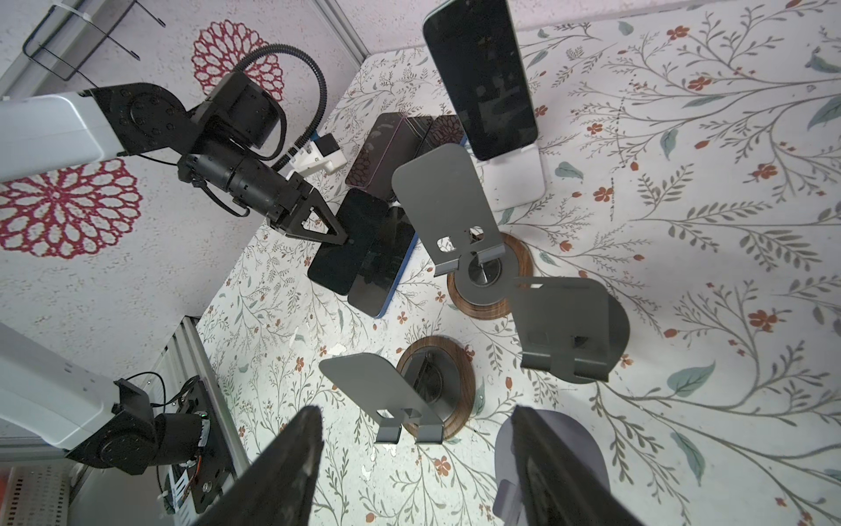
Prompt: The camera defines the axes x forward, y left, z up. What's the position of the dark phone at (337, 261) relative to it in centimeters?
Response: (45.2, 12.3, -1.0)

